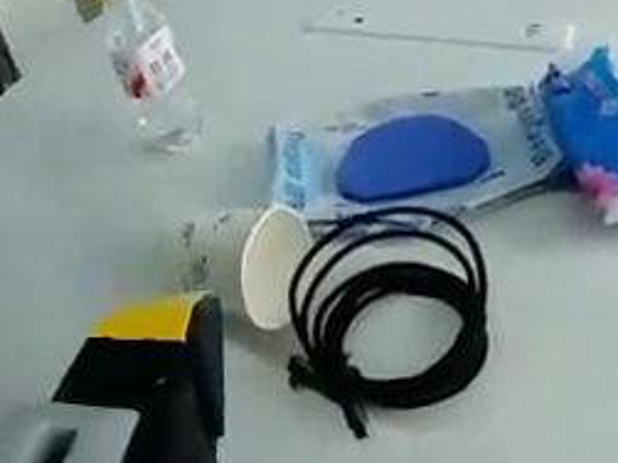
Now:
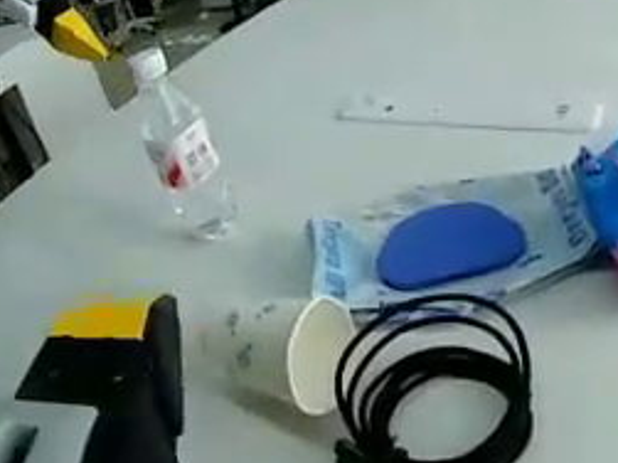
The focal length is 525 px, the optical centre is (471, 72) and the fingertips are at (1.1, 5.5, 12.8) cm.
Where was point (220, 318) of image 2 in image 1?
[176, 229]
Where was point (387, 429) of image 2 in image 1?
[341, 346]
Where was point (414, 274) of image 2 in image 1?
[374, 187]
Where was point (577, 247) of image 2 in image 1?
[541, 166]
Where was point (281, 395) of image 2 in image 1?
[235, 308]
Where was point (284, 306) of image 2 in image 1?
[240, 216]
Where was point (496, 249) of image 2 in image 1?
[458, 164]
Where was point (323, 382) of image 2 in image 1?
[277, 296]
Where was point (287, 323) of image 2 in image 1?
[241, 233]
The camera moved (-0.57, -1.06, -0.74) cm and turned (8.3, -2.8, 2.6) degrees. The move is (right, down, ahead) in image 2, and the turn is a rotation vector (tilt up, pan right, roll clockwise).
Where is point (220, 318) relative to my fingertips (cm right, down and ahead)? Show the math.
Match in image 1: (176, 229)
Lens distortion: noticeable, but triangulation still works here
With the camera's turn undone = (176, 229) rotated by (-8.3, 2.8, -2.6) degrees = (203, 324)
Shift in x = 203 − 220 = -17 px
Pixels from centre = 203 − 471 = -268 px
Depth = (focal length × move right − pixels from centre × move ahead) ÷ shift = (525 × (-0.57) − (-268) × (-0.74)) ÷ (-17) = (-299.25 − 198.32) ÷ (-17) = -497.57 ÷ (-17) = 29.3 cm
Right of the camera ≈ -16.8 cm
Down from the camera ≈ 16.5 cm
From the fingertips = (right, down, depth) − fingertips = (-16.8, 16.5, 29.3) − (1.1, 5.5, 12.8) = (-17.9, 11.0, 16.5) cm
Between the fingers? no
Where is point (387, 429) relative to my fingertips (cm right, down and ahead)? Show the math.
Match in image 1: (341, 346)
Lens distortion: too large to triangulate
Estimated depth ≈ 25.6 cm
Right of the camera ≈ -5.0 cm
Down from the camera ≈ 21.2 cm
From the fingertips = (right, down, depth) − fingertips = (-5.0, 21.2, 25.6) − (1.1, 5.5, 12.8) = (-6.1, 15.7, 12.8) cm
Between the fingers? no
